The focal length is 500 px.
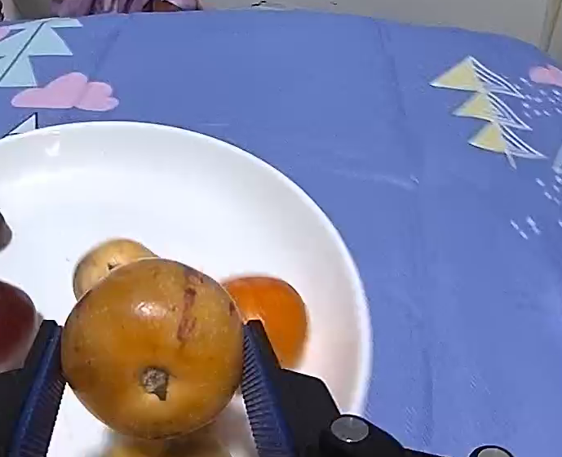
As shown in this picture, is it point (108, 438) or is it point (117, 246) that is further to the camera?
point (117, 246)

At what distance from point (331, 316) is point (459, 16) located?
4.134 ft

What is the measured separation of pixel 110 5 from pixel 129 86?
0.620m

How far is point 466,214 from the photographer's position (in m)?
0.305

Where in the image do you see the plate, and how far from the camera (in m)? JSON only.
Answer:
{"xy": [151, 163], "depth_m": 0.274}

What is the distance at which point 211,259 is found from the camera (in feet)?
0.811

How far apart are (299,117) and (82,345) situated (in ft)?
0.915

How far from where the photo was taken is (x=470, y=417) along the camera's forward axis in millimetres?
211

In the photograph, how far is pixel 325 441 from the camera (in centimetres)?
8.1

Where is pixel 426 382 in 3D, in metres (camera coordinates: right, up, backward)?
(0.071, -0.071, -0.222)

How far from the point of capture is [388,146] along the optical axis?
1.122ft

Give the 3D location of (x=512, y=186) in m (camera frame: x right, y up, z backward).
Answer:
(0.165, 0.027, -0.327)

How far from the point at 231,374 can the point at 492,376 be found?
17.1 cm

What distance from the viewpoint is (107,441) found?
178 mm

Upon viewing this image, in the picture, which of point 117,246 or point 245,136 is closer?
point 117,246

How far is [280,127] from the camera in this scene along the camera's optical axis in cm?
34.6

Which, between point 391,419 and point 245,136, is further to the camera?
point 245,136

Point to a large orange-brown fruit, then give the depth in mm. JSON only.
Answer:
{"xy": [151, 344], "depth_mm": 102}

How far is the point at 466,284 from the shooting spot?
26.6cm
